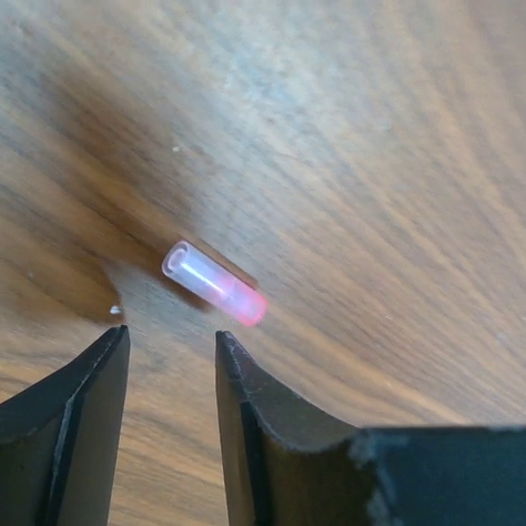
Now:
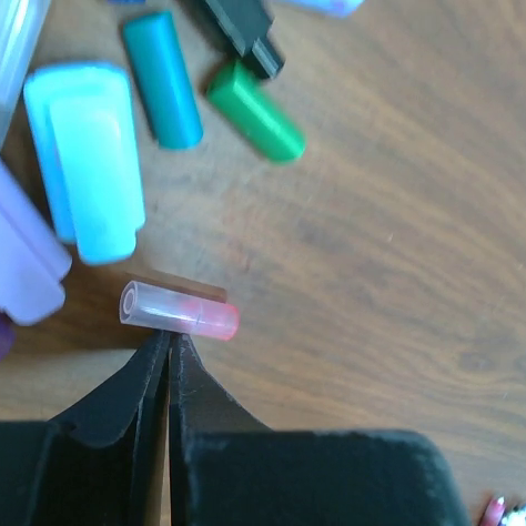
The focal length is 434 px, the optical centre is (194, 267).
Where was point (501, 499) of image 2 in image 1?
out of view
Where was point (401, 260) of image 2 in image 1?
out of view
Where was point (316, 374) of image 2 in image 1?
[520, 167]
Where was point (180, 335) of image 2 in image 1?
on the gripper
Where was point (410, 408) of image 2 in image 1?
out of view
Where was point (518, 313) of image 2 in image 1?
out of view
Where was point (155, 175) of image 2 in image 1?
out of view
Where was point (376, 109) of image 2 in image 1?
out of view
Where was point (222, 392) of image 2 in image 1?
on the gripper
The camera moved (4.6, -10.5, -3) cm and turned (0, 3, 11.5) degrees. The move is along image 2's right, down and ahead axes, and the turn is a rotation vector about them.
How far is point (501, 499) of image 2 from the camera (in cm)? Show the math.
In image 1: out of view, so can't triangulate
Depth ≈ 33.2 cm
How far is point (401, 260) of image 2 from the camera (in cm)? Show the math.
In image 1: out of view, so can't triangulate
Depth ≈ 17.3 cm
